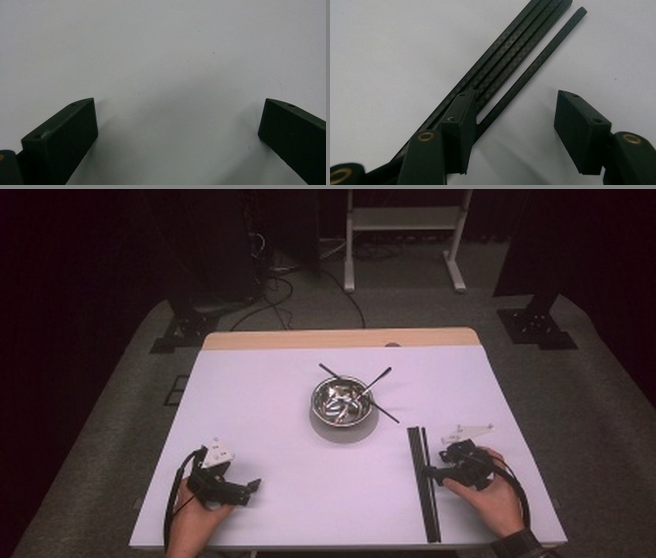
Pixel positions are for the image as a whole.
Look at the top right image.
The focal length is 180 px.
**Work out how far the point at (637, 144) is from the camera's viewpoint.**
Approx. 2.3 inches.

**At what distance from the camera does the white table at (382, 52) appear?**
Approx. 5.2 inches.

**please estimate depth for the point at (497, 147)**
Approx. 4.2 inches.

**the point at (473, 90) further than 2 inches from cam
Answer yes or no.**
Yes.

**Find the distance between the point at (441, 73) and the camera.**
Approx. 4.9 inches.

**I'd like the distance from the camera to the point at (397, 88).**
Approx. 4.8 inches.

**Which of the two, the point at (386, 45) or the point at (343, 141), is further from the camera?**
The point at (386, 45).

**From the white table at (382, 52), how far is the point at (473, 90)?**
Approx. 3.1 inches.

